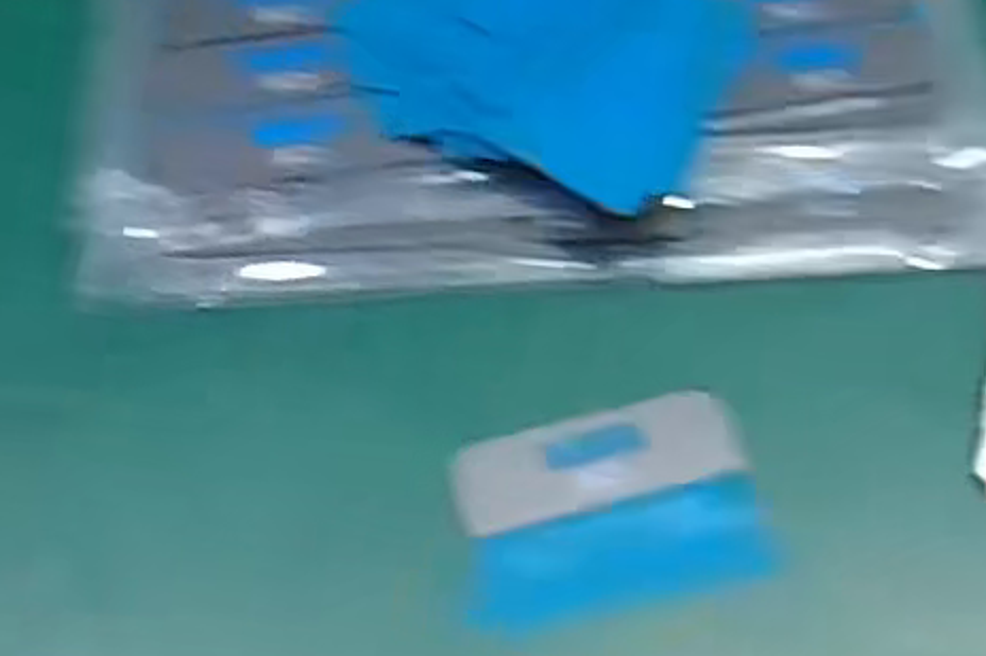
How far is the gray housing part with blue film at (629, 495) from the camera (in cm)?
32.5
